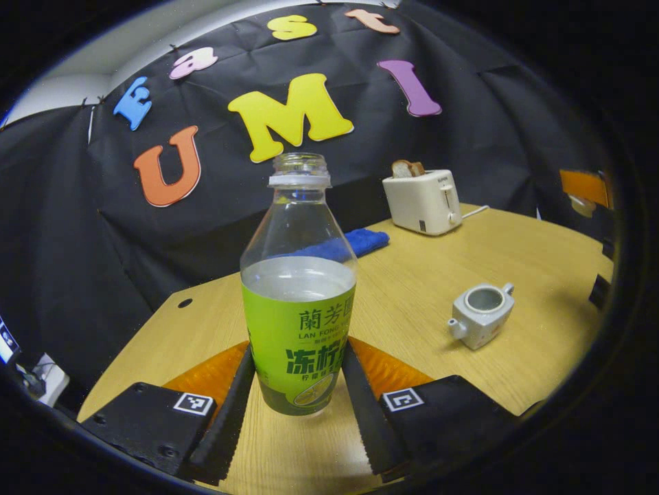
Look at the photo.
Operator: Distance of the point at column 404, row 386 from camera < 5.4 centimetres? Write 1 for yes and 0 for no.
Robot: 0
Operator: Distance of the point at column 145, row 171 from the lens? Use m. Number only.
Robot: 0.542
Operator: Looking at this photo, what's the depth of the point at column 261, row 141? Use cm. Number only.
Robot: 57.1
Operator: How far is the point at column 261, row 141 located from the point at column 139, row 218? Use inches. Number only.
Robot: 21.4
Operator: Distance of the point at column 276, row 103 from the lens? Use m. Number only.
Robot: 0.537
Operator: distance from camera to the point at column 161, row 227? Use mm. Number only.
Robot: 594
